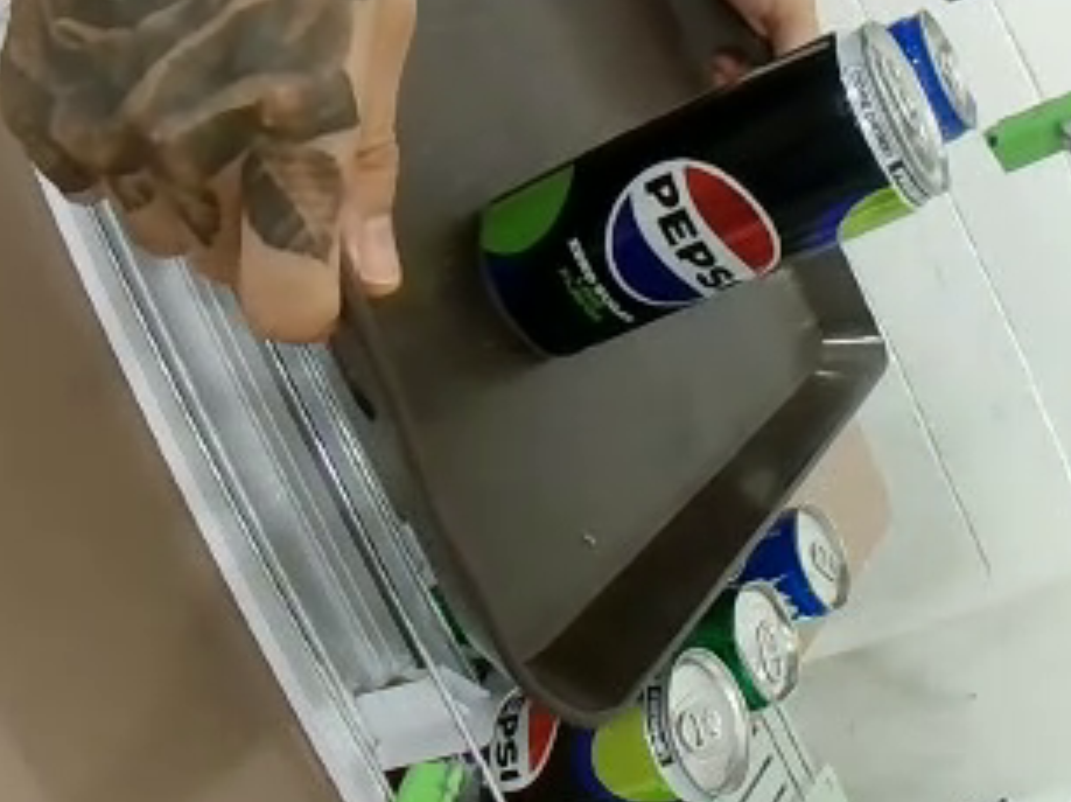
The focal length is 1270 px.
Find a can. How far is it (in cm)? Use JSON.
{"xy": [736, 180], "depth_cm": 37.2}
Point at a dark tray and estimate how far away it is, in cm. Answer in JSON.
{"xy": [589, 495], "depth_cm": 43.2}
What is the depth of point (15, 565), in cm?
38.6
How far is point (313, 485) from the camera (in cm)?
50.7
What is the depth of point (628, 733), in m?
0.41
